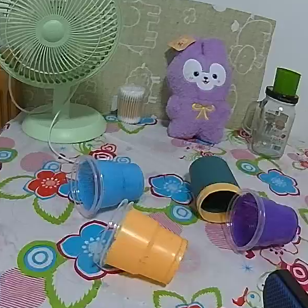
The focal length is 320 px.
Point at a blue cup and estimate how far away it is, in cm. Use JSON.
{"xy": [111, 184], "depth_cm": 39.6}
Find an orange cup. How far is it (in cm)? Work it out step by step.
Location: (144, 247)
Opposite edges: (114, 234), (179, 264)
Size in pixels = sqrt((179 - 114)^2 + (264 - 234)^2) = 72 px
Physical size: about 7.1 cm
Distance from the camera = focal length * physical size / size in pixels = 320 * 7.1 / 72 = 31.6 cm
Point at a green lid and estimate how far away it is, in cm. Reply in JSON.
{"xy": [286, 82], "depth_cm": 55.7}
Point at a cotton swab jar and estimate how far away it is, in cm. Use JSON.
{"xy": [131, 104], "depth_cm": 67.8}
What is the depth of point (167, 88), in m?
0.71
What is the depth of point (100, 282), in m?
0.33
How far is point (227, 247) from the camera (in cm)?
39.2
